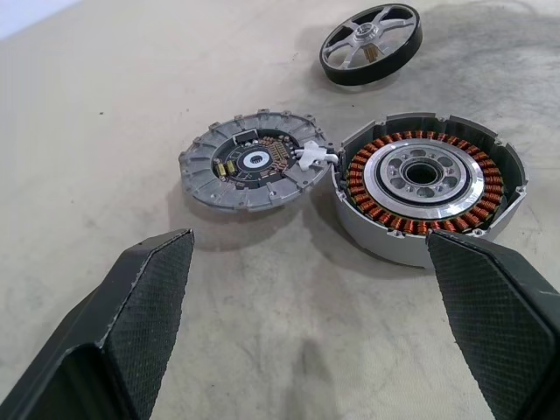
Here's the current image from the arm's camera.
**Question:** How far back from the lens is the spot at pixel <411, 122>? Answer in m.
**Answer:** 0.210 metres

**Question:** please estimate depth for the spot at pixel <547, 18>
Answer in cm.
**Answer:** 31.1 centimetres

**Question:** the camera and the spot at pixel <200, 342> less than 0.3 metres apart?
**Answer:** Yes

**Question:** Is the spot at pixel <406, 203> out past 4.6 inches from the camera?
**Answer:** Yes

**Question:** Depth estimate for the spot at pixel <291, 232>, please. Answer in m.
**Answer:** 0.206 metres

